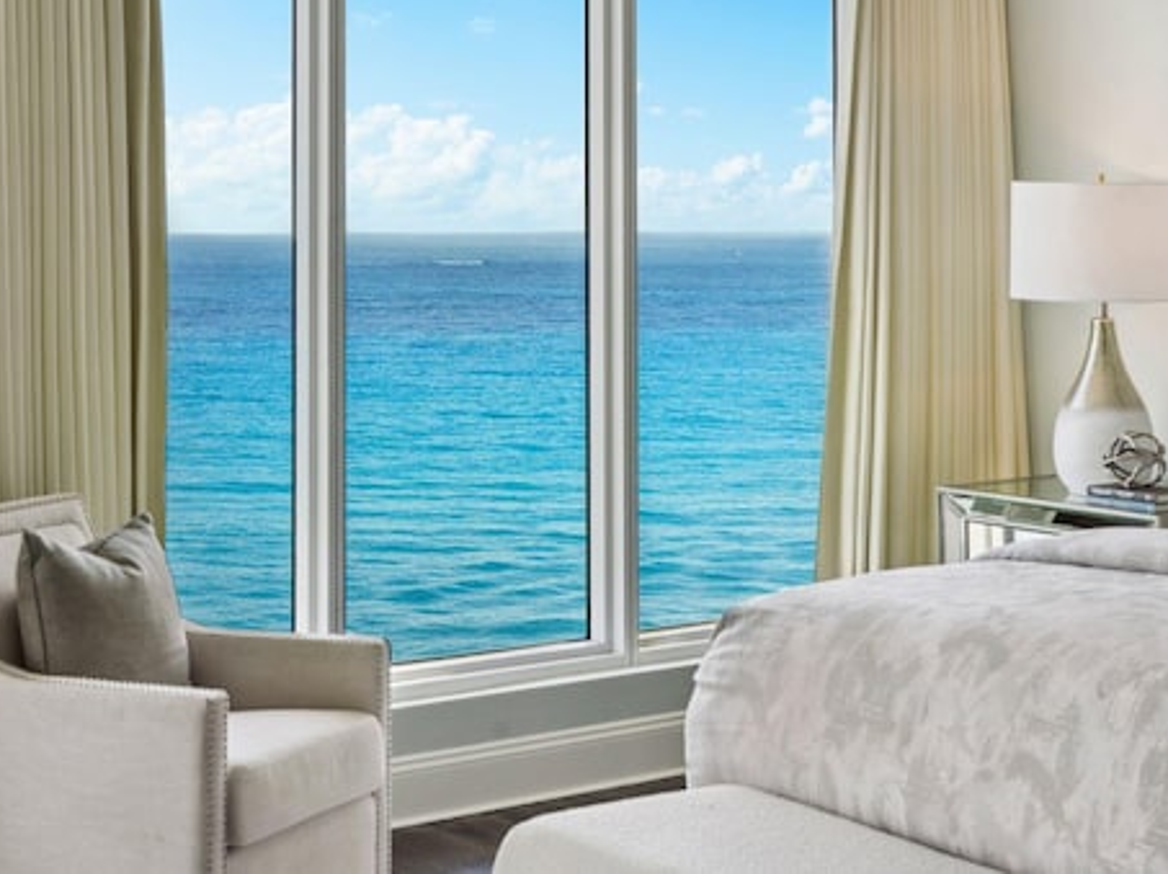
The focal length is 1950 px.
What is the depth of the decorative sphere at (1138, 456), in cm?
496.1
